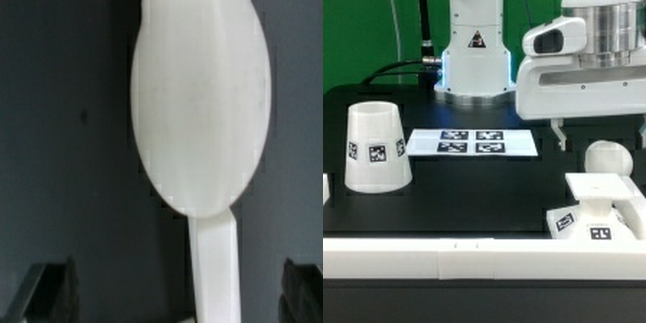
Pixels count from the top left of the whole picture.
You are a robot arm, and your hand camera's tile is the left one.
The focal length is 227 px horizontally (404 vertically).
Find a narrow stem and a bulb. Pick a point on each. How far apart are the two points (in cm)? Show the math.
Narrow stem: pixel (217, 267), depth ≈ 11.9 cm
Bulb: pixel (195, 109), depth ≈ 8.8 cm
Difference in the image plane ≈ 4.6 cm
Depth difference = 11.9 − 8.8 = 3.1 cm
Straight-line distance = √(difference in the image plane² + depth difference²) = √(4.6² + 3.1²) = 5.5 cm
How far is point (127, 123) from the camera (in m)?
0.132
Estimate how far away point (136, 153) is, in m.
0.136
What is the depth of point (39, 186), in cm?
13.3
